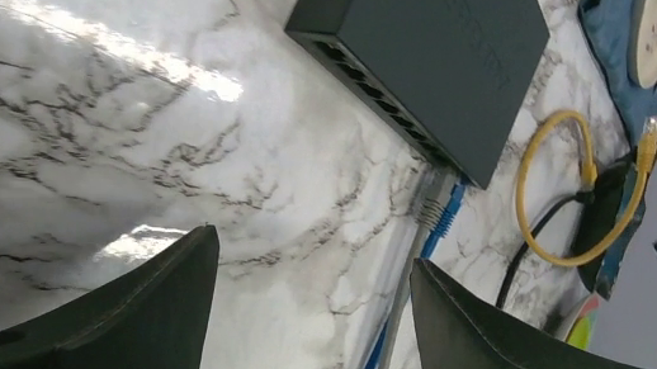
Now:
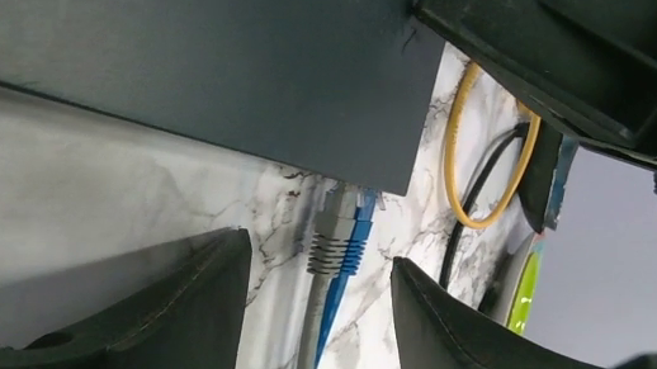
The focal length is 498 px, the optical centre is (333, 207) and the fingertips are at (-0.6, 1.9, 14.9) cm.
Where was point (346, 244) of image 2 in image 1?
[443, 210]
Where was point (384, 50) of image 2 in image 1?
[487, 83]
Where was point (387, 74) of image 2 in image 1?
[486, 99]
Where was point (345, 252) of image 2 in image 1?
[441, 217]
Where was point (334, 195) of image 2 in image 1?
[440, 175]
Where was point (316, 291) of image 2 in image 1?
[419, 236]
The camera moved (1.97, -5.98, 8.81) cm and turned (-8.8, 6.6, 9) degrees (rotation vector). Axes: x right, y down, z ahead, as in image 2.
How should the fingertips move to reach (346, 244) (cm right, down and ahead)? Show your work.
Match in image 1: (443, 210)
Lens distortion: small
Corrected for the turn = (443, 210) rotated by (8.8, -6.6, -9) degrees = (378, 121)
Disparity in y = 121 - 244 = -123 px
Pixels from centre = 121 - 207 = -86 px
Depth = (focal length * move down - pixels from centre * move ahead) / disparity = (498 * (-5.98) - (-86) * 8.81) / (-123) = (-2978.04 - (-757.66)) / (-123) = -2220.38 / (-123) = 18.1 cm
Right of the camera = (x - centre x) * depth / focal length = (346 - 333) * 18.1 / 498 = 0.5 cm
Down from the camera = (y - centre y) * depth / focal length = (244 - 207) * 18.1 / 498 = 1.3 cm
Offset = (right, down, depth) - fingertips = (0.5, 1.3, 18.1) - (-0.6, 1.9, 14.9) = (1.1, -0.6, 3.2) cm
Is that point where the fingertips would close? no
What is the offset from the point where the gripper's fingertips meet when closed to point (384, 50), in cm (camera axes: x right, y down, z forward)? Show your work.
Match in image 1: (487, 83)
Lens distortion: small
Corrected for the turn = (487, 83) rotated by (8.8, -6.6, -9) degrees = (405, -17)
Disparity in y = -17 - 50 = -67 px
Pixels from centre = -17 - 207 = -224 px
Depth = (focal length * move down - pixels from centre * move ahead) / disparity = (498 * (-5.98) - (-224) * 8.81) / (-67) = (-2978.04 - (-1973.44)) / (-67) = -1004.6 / (-67) = 15.0 cm
Right of the camera = (x - centre x) * depth / focal length = (384 - 333) * 15.0 / 498 = 1.5 cm
Down from the camera = (y - centre y) * depth / focal length = (50 - 207) * 15.0 / 498 = -4.7 cm
Offset = (right, down, depth) - fingertips = (1.5, -4.7, 15.0) - (-0.6, 1.9, 14.9) = (2.1, -6.6, 0.1) cm
Is that point where the fingertips would close? no
